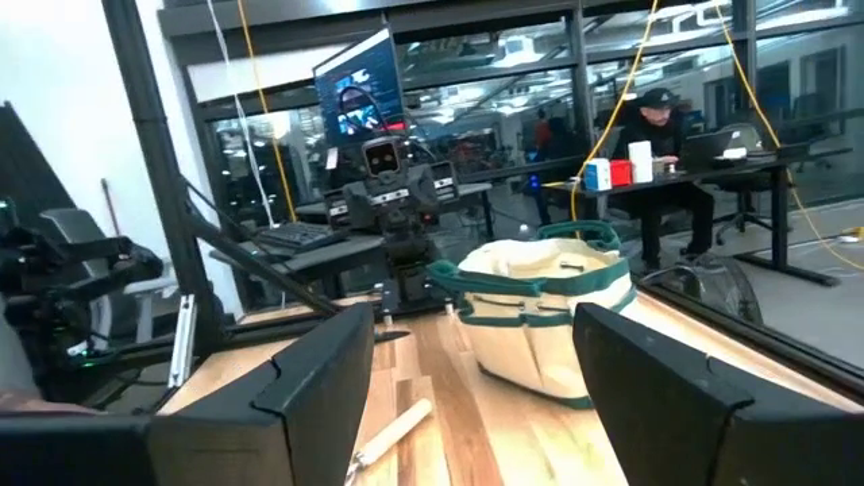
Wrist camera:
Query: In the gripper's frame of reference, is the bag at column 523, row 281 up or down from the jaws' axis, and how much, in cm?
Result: The TCP, moving up or down in the gripper frame to center on the bag at column 523, row 281, needs to go 13.1 centimetres down.
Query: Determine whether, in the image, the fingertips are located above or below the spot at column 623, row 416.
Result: In the image, the fingertips are above the spot at column 623, row 416.
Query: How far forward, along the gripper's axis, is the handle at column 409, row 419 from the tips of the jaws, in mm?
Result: Roughly 257 millimetres.
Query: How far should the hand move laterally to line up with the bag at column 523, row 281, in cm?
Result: For the bag at column 523, row 281: 7.0 centimetres to the right.
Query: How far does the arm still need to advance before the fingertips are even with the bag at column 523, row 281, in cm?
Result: Estimated 29.5 centimetres.
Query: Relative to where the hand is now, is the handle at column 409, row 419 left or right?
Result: Left for the handle at column 409, row 419.
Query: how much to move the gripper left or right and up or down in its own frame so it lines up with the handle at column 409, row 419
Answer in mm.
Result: Aligning the claw with the handle at column 409, row 419 in the gripper's own frame takes 42 millimetres to the left and 268 millimetres down.
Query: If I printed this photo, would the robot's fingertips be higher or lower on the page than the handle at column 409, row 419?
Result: In the photo, the robot's fingertips appear higher than the handle at column 409, row 419.
